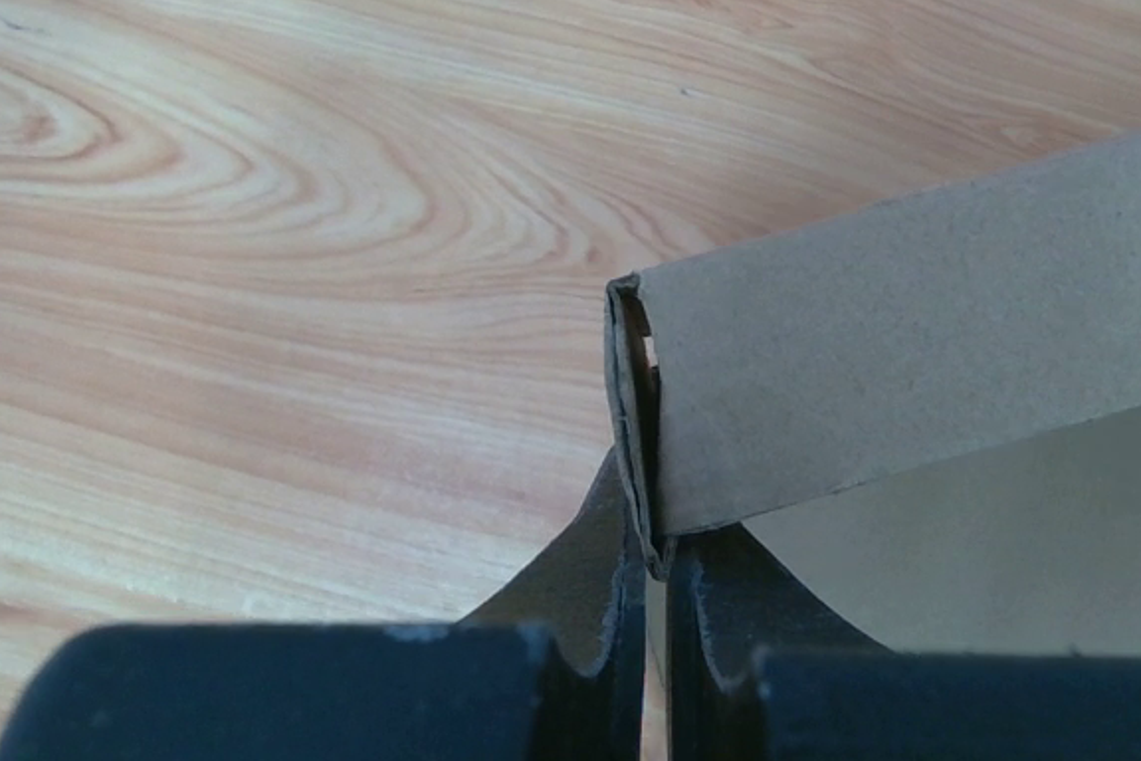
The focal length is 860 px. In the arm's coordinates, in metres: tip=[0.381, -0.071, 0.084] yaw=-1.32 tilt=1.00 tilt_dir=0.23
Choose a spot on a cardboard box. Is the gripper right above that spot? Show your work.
Cardboard box: at (1074, 397)
Going straight down, the gripper lands at: (650, 463)
Offset right in the image ≈ 0.044 m
Offset up in the image ≈ 0.008 m
Image right, in the arm's axes = (cos(yaw), sin(yaw)) = (cos(-1.32), sin(-1.32)) = (0.248, -0.969)
Image up, in the arm's axes = (-sin(yaw), cos(yaw)) = (0.969, 0.248)
Move = offset right · image right + offset up · image up = 0.044 · (0.248, -0.969) + 0.008 · (0.969, 0.248) = (0.019, -0.041) m
Goal = tip + move = (0.381, -0.071) + (0.019, -0.041) = (0.400, -0.112) m
Length of the move = √(0.019² + (-0.041)²) = 0.045 m
Lined up (within 0.02 m)? 0.045 ≥ 0.02, so no
